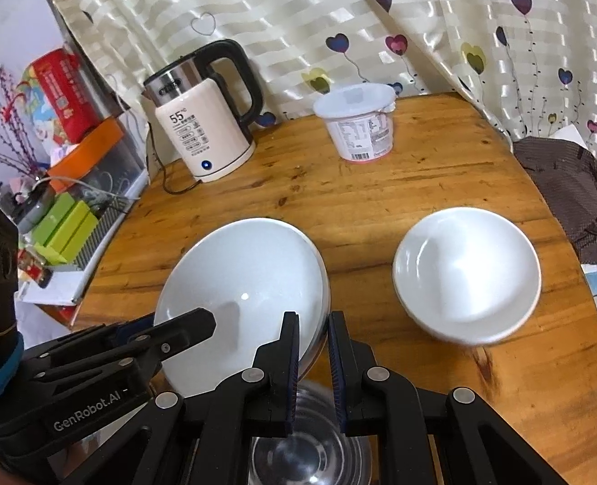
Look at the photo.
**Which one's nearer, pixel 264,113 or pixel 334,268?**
Pixel 334,268.

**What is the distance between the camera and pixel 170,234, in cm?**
Approximately 44.6 centimetres.

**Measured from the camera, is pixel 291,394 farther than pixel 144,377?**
No.

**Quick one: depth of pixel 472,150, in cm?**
Approximately 32.9 centimetres.

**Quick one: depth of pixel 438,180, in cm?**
Approximately 31.3 centimetres.

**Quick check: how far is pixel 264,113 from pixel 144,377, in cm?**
Approximately 59.1 centimetres.

